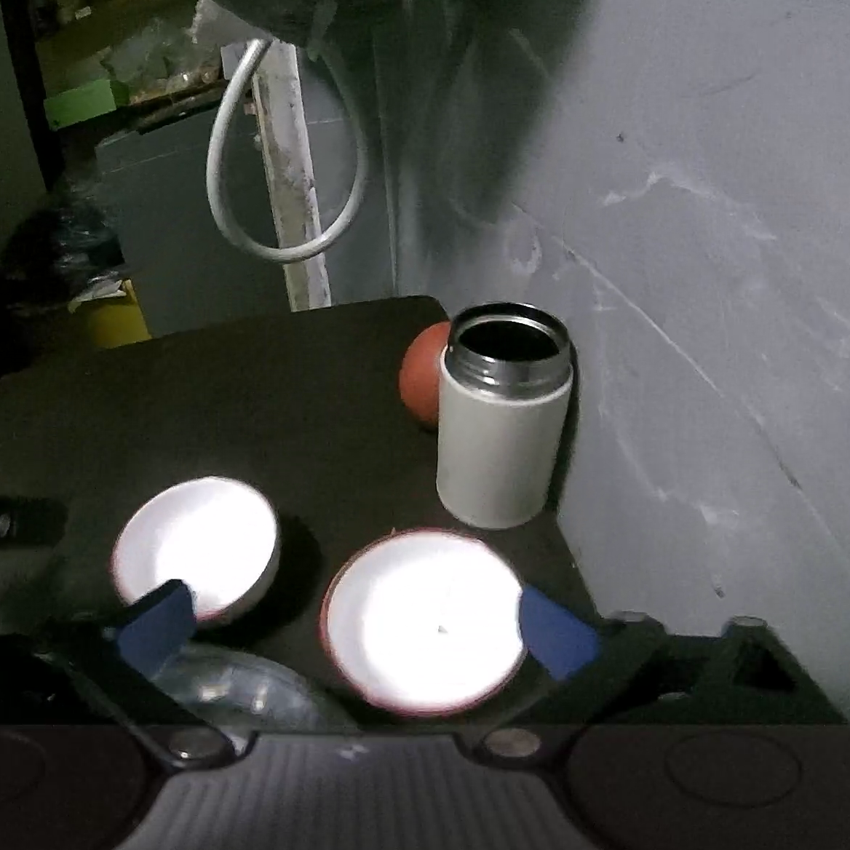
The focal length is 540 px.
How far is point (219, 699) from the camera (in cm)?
20.9
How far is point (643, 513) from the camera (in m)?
0.204
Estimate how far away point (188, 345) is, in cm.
46.5
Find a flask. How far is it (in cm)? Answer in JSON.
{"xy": [502, 431], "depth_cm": 24.6}
